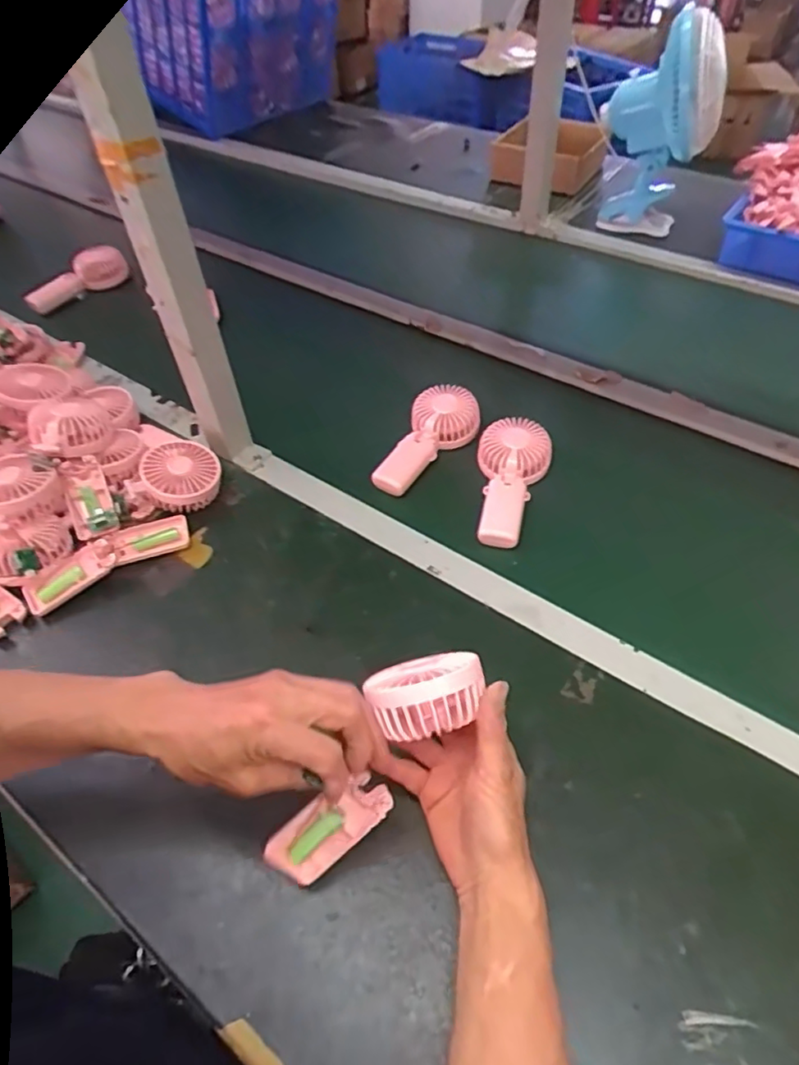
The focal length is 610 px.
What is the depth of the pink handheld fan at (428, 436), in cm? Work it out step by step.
Edges: (371, 479), (475, 397)
True span ≈ 16.9 cm
Span in the image = sqrt((475 - 371)^2 + (479 - 397)^2) = 132 px
Depth = focal length * true span / span in the image = 610 * 16.9 / 132 = 78.1 cm
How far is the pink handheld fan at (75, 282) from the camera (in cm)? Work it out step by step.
Edges: (24, 299), (125, 259)
True span ≈ 19.5 cm
Span in the image = sqrt((125 - 24)^2 + (299 - 259)^2) = 109 px
Depth = focal length * true span / span in the image = 610 * 19.5 / 109 = 109.1 cm
